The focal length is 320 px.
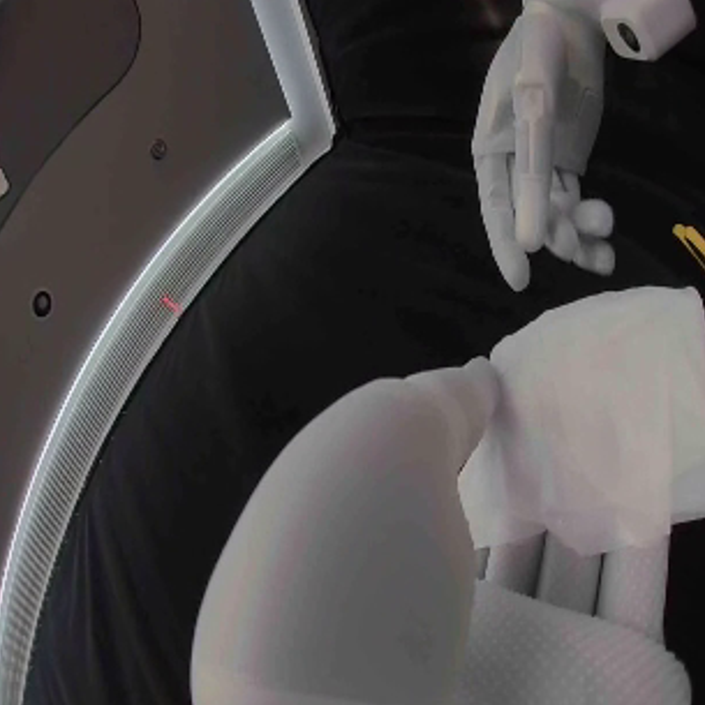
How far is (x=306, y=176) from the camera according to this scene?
1.415 metres

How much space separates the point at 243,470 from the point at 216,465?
0.348 ft

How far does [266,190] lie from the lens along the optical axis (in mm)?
1374

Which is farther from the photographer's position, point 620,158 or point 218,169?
point 218,169

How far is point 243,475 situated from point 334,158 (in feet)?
3.896

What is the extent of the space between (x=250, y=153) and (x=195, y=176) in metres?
0.248

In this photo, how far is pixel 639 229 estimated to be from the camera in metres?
0.616

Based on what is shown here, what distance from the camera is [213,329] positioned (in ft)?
3.596

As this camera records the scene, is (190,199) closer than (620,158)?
No

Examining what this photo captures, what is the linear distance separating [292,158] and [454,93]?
733mm

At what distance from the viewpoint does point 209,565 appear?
0.667 meters

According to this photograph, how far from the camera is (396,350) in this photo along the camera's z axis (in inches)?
29.57

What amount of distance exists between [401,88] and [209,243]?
3.035ft

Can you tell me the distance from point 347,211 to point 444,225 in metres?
0.378

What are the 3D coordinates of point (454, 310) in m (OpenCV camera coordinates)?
(0.244, -0.086, 0.743)

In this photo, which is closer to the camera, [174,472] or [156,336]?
[174,472]

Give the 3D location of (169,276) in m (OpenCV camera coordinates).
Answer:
(-0.735, -0.265, 1.185)

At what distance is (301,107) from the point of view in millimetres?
1345

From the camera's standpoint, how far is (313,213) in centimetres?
121.6

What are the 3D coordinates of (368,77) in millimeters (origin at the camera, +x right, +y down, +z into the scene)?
(26, -973, 1236)

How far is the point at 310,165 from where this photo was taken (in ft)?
4.743
